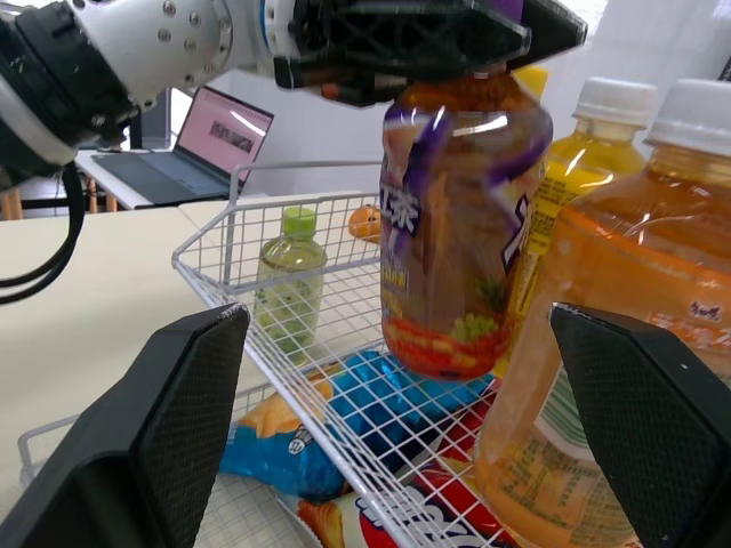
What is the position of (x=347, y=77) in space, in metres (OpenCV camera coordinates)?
(-0.007, -0.080, 0.179)

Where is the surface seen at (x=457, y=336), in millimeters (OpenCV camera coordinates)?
(39, 25, 189)

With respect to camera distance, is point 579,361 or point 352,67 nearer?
point 579,361

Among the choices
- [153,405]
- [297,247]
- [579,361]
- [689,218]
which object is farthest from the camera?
[297,247]

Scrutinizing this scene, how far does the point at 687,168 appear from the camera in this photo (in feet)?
0.43

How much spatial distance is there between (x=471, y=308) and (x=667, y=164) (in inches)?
3.33

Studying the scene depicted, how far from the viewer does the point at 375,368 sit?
0.30 meters

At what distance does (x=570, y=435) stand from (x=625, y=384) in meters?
0.09

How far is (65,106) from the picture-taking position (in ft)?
0.67

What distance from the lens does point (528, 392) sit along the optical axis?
0.17m

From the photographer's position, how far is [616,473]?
0.08 m

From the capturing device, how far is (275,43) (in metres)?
0.19

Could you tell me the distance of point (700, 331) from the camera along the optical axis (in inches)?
4.84

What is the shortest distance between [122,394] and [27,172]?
0.696ft

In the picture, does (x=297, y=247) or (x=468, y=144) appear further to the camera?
(x=297, y=247)

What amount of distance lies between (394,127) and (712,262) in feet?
0.35

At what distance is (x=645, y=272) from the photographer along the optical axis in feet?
0.42

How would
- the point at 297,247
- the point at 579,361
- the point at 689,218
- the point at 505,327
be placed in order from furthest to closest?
the point at 297,247
the point at 505,327
the point at 689,218
the point at 579,361

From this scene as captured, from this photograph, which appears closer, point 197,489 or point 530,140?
point 197,489

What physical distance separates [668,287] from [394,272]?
99mm

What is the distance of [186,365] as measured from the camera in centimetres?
6.9

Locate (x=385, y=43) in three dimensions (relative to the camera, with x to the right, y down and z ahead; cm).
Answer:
(0.6, -7.6, 14.5)
